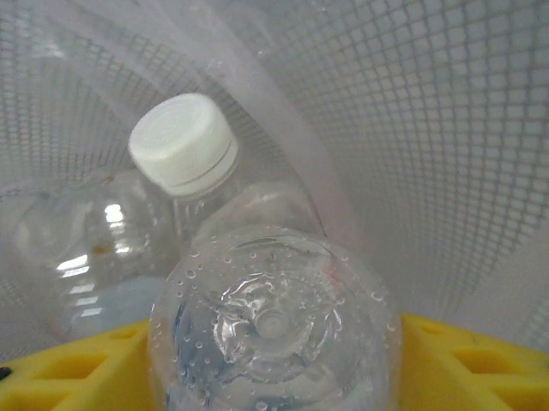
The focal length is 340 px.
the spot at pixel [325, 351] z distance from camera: 7.5 centimeters
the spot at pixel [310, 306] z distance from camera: 7.8 centimeters
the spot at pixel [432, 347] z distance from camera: 7.1 centimeters
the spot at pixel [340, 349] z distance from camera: 7.6 centimeters
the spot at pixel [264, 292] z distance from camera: 8.0 centimeters
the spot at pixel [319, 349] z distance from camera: 7.5 centimeters
